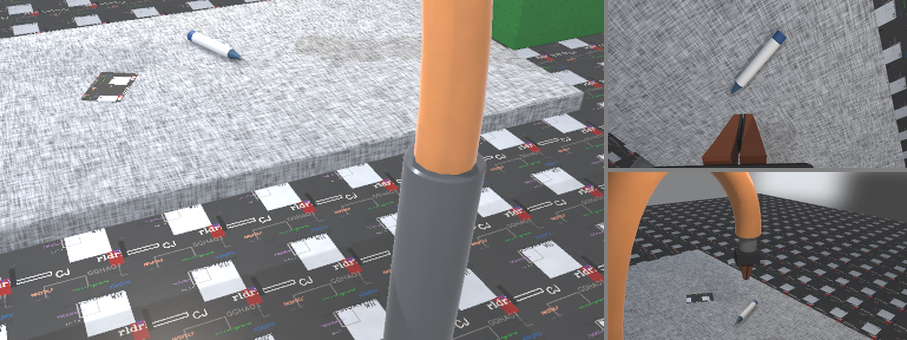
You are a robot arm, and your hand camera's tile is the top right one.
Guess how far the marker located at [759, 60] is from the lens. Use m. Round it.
0.20 m
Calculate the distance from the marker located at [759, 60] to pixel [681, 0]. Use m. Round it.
0.13 m
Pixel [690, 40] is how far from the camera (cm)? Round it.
21 cm
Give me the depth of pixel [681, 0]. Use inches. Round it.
7 in
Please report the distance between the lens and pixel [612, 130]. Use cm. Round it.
28 cm
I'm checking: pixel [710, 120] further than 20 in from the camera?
no
